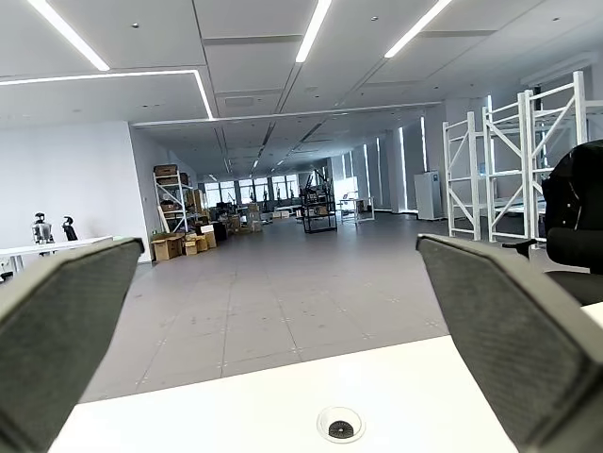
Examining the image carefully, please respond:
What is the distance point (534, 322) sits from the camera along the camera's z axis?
0.052 m

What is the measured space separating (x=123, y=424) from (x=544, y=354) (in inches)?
19.65

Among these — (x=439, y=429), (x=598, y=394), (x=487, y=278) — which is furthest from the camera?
(x=439, y=429)

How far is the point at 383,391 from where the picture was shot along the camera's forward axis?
405 millimetres

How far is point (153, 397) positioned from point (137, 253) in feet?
1.488

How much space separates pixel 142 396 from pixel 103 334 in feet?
1.536

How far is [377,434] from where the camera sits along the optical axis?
338mm

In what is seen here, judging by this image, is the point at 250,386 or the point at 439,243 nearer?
the point at 439,243

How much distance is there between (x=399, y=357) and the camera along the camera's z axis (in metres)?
0.474

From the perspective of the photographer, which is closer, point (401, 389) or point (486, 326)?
point (486, 326)

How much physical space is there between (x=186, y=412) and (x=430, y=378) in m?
0.353

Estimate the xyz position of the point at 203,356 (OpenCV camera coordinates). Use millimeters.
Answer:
(-607, 744, 1802)

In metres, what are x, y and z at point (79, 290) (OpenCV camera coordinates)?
(-0.050, 0.012, 0.065)

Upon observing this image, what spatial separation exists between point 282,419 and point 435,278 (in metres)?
0.373

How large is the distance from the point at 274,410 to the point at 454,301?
1.286ft

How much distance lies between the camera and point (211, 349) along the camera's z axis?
1.868 meters

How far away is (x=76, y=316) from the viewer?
0.064m

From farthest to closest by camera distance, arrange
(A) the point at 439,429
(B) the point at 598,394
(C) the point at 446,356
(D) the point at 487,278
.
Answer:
(C) the point at 446,356 → (A) the point at 439,429 → (D) the point at 487,278 → (B) the point at 598,394

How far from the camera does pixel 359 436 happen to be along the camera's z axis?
33.8 cm

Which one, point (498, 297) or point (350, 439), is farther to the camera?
point (350, 439)

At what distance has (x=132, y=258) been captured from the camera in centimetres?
8.7

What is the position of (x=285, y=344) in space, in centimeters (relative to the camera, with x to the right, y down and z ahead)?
(-8.7, 68.9, 184.1)

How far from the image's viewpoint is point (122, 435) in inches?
14.61
